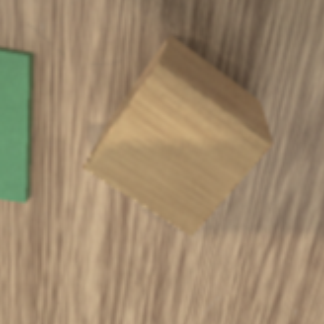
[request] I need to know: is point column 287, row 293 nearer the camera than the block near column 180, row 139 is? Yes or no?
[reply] No
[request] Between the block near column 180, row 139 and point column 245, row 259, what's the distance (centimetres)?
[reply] Around 9.7 cm
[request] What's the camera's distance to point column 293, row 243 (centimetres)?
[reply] Around 22.3 cm
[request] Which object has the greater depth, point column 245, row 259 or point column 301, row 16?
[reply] Point column 245, row 259
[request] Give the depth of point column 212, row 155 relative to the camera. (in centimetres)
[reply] Around 15.8 cm
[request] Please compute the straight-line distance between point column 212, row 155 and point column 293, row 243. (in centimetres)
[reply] Around 8.9 cm
